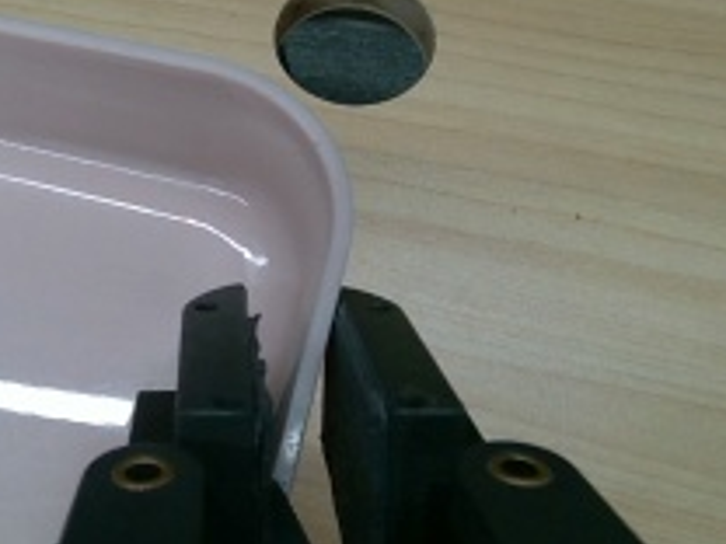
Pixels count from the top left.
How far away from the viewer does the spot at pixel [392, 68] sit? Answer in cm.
24.7cm
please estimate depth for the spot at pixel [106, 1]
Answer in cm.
24.0cm
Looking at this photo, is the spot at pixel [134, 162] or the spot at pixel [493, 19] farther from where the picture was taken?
the spot at pixel [493, 19]
